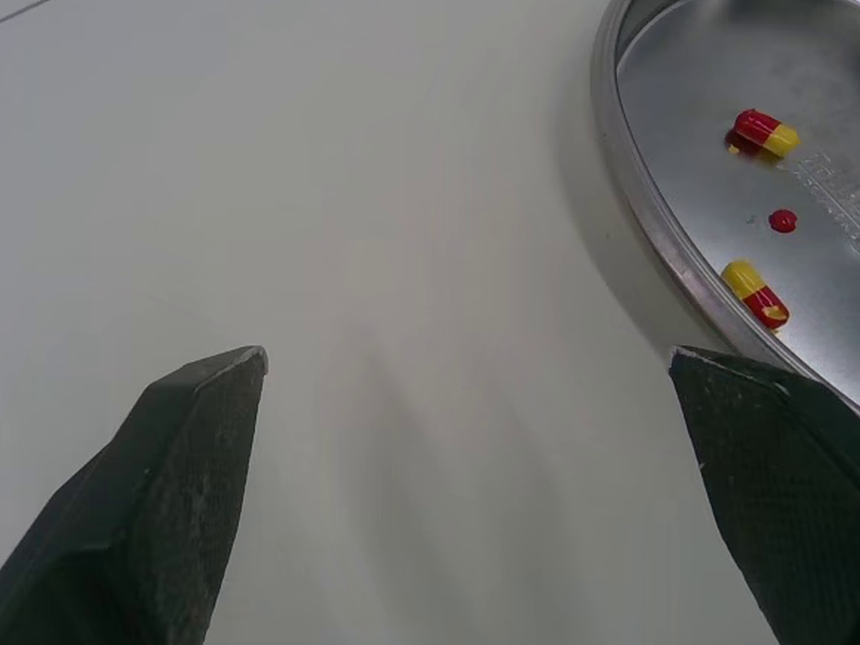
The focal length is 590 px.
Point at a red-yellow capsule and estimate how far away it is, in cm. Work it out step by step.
Pixel: (740, 276)
Edges: (731, 264), (781, 325)
Size in the image = √((781 − 731)² + (325 − 264)²) = 79 px
Real size ≈ 1.9 cm
Depth = focal length × real size / size in the image = 590 × 1.9 / 79 = 14.2 cm
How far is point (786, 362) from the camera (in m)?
0.127
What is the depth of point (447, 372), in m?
0.153
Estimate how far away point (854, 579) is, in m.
0.060
